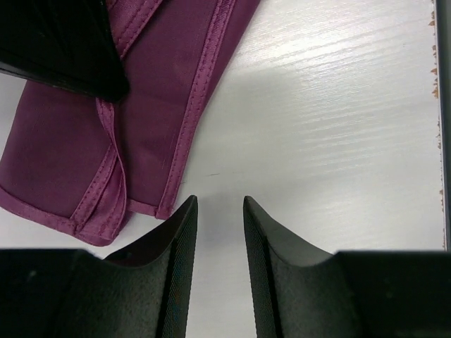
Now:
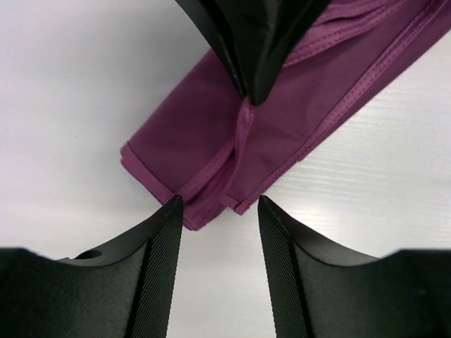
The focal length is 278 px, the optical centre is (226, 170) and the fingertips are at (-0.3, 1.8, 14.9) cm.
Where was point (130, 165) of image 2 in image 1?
[4, 203]
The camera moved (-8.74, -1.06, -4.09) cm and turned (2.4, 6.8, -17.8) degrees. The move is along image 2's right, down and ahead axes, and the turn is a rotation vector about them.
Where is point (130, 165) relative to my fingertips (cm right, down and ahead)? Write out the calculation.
In image 1: (4, 203)
Lens distortion: small
Corrected for the turn = (4, 203) rotated by (-2.4, -6.8, 17.8) degrees = (-57, 136)
Shift in x = -57 − 130 = -187 px
Pixels from centre = -57 − 226 = -283 px
Depth = (focal length × move right − pixels from centre × move ahead) / shift = (278 × (-8.74) − (-283) × (-4.09)) / (-187) = (-2429.72 − 1157.47) / (-187) = -3587.19 / (-187) = 19.2 cm
Right of the camera = (x − centre x) × depth / focal length = (130 − 226) × 19.2 / 278 = -6.6 cm
Down from the camera = (y − centre y) × depth / focal length = (165 − 170) × 19.2 / 278 = -0.3 cm
From the fingertips = (right, down, depth) − fingertips = (-6.6, -0.3, 19.2) − (-0.3, 1.8, 14.9) = (-6.3, -2.1, 4.3) cm
Is that point where the fingertips would close? no
